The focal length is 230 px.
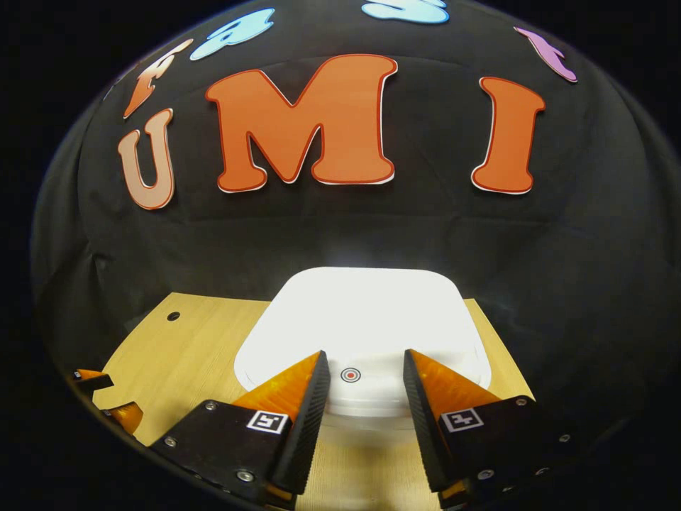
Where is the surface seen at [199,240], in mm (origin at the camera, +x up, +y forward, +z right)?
(46, 492, -358)

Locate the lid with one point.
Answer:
(360,312)

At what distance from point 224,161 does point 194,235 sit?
0.24 metres

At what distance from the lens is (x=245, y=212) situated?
432 mm

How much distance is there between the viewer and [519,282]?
1.579ft

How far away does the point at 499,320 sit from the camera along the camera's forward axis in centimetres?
57.2

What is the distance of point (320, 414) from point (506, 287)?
0.63 m

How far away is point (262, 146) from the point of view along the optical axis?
339 millimetres

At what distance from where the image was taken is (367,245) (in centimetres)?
46.0

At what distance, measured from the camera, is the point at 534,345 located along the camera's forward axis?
450 mm

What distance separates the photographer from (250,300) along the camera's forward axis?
0.66m

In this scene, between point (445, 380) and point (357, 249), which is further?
point (357, 249)

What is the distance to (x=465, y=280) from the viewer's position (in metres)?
0.51

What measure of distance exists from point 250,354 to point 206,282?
0.54 m

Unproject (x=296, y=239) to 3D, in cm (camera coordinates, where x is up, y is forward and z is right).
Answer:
(3.8, 46.3, -9.2)

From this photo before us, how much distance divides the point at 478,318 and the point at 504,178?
0.43m

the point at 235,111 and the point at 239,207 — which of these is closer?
the point at 235,111

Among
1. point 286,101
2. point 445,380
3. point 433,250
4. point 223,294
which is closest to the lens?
point 445,380
